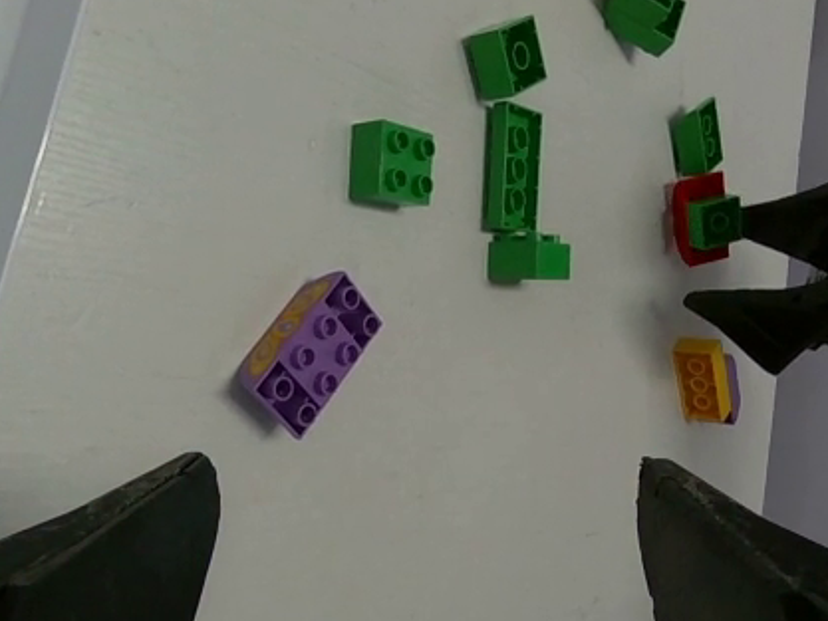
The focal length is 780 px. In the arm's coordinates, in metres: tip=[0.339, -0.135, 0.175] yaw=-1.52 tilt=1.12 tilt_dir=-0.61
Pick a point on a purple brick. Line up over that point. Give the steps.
Purple brick: at (310, 352)
Spot straight below the gripper: (46, 408)
Gap right in the image ~ 0.090 m
Gap up in the image ~ 0.015 m
Image right, in the arm's axes = (cos(yaw), sin(yaw)) = (cos(-1.52), sin(-1.52)) = (0.051, -0.999)
Image up, in the arm's axes = (-sin(yaw), cos(yaw)) = (0.999, 0.051)
Move = gap right * image right + gap up * image up = 0.090 * (0.051, -0.999) + 0.015 * (0.999, 0.051) = (0.020, -0.089) m
Target = tip + move = (0.339, -0.135) + (0.020, -0.089) = (0.359, -0.224) m
Length of the move = sqrt(0.020**2 + (-0.089)**2) = 0.091 m
Lined up before the move (within 0.02 m)? 0.091 >= 0.02, so no
